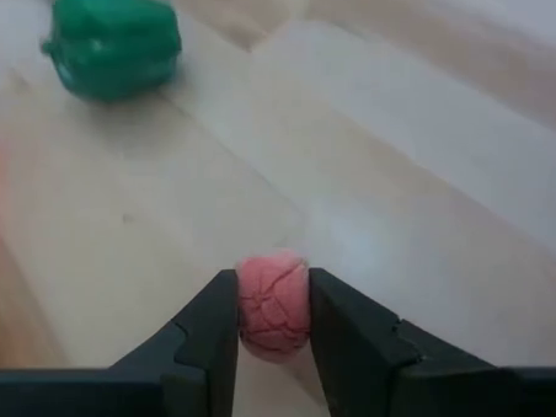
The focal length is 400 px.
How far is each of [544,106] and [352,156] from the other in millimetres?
75

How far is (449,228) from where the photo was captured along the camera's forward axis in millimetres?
143

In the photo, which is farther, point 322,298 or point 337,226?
point 337,226

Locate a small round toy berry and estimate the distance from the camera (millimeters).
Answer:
(272, 303), 96 millimeters

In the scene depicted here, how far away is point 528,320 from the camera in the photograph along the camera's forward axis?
5.03 inches

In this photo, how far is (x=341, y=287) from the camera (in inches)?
3.69

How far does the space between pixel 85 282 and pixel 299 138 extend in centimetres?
10.1

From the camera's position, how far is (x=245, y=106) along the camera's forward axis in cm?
17.5

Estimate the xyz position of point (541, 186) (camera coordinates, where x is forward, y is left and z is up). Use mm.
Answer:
(148, -91, 8)

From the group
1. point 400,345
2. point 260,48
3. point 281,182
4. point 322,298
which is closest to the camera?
point 400,345

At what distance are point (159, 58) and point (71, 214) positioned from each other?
0.08 metres

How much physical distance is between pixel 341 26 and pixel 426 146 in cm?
7.6

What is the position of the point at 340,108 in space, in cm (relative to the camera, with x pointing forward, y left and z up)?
(17.1, -2.5, 4.1)

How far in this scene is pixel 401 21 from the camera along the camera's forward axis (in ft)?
0.63

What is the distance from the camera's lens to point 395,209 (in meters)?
0.15

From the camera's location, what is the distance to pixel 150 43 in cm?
16.1

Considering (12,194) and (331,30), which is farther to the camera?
(331,30)

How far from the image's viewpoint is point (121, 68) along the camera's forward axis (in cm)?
15.8
